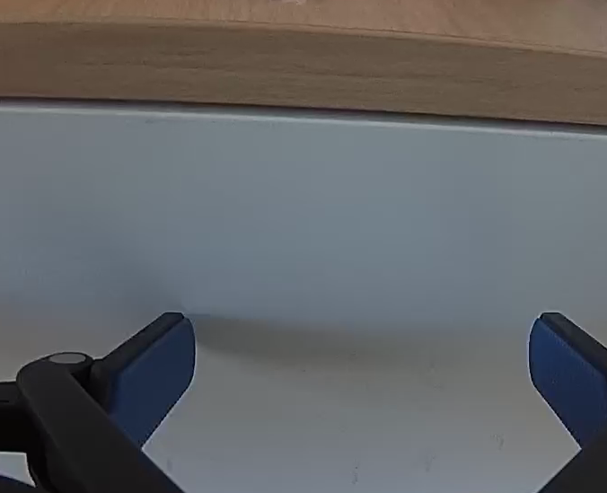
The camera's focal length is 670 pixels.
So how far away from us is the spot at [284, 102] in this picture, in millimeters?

143 mm

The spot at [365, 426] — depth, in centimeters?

20.5 cm

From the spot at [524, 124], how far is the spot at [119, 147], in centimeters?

9.5 cm

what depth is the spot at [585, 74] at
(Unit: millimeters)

145 mm

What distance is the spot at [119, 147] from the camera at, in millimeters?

146 mm

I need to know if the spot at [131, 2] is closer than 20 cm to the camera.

Yes

